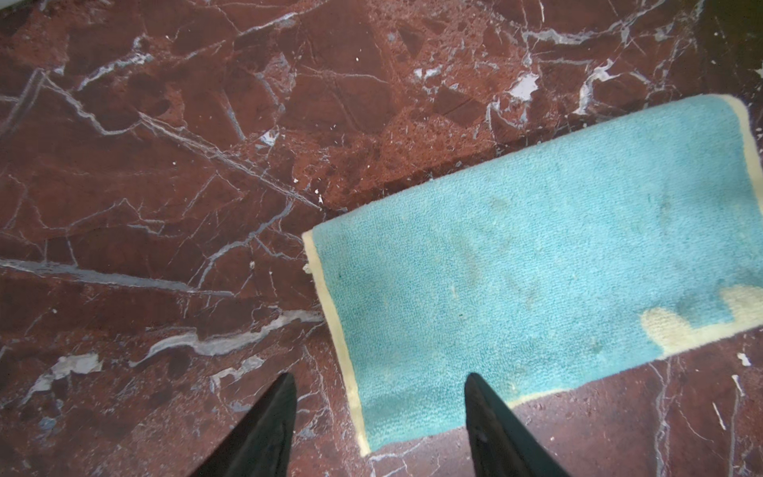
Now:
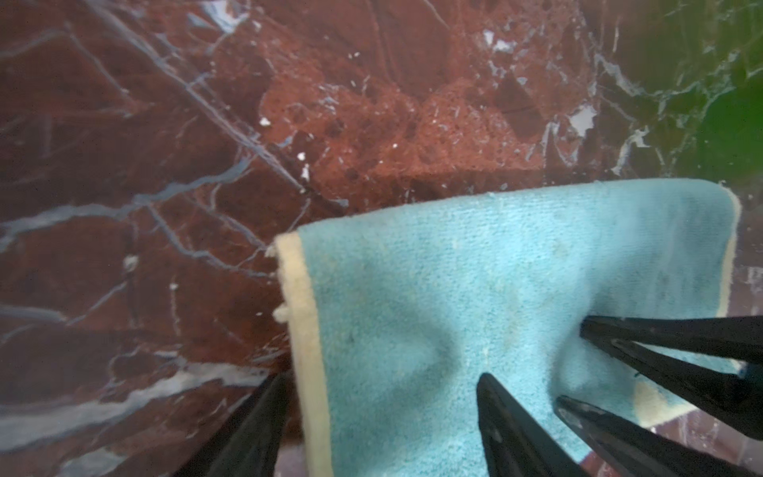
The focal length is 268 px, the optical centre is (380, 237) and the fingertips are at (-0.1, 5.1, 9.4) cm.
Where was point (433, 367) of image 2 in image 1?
[409, 300]
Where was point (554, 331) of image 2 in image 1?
[520, 269]
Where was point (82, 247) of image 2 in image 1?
[234, 261]
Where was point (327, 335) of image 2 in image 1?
[327, 275]
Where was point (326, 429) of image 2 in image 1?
[341, 333]
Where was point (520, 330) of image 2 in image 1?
[481, 270]
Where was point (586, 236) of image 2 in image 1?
[526, 187]
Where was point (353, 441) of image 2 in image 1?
[360, 344]
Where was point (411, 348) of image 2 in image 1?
[388, 286]
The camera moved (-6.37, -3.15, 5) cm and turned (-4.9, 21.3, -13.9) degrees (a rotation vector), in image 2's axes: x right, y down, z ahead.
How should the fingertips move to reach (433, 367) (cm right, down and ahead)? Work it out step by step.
Same point in image 1: (409, 300)
Lens distortion: small
Without the rotation = (409, 300) rotated by (4.9, -21.3, 13.9) degrees = (295, 271)
Parallax in x = 295 - 433 = -138 px
Pixels from centre = 295 - 380 = -85 px
Depth = (focal length * move right - pixels from centre * move ahead) / parallax = (268 * (-6.37) - (-85) * 5) / (-138) = (-1707.16 - (-425)) / (-138) = -1282.16 / (-138) = 9.3 cm
Right of the camera: about 1.9 cm
Down from the camera: about 4.2 cm
Offset = (right, down, depth) - fingertips = (1.9, 4.2, 9.3) - (-0.1, 5.1, 9.4) = (2.0, -0.9, -0.1) cm
Would the fingertips close on that exact spot? yes
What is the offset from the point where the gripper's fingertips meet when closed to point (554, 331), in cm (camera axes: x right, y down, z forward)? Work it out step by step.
Same point in image 1: (520, 269)
Lens distortion: small
Without the rotation = (520, 269) rotated by (4.9, -21.3, 13.9) degrees = (402, 261)
Parallax in x = 402 - 554 = -152 px
Pixels from centre = 402 - 380 = 22 px
Depth = (focal length * move right - pixels from centre * move ahead) / parallax = (268 * (-6.37) - 22 * 5) / (-152) = (-1707.16 - 110) / (-152) = -1817.16 / (-152) = 12.0 cm
Right of the camera: about 7.8 cm
Down from the camera: about 3.9 cm
Offset = (right, down, depth) - fingertips = (7.8, 3.9, 12.0) - (-0.1, 5.1, 9.4) = (7.9, -1.2, 2.6) cm
Would the fingertips close on that exact spot? no
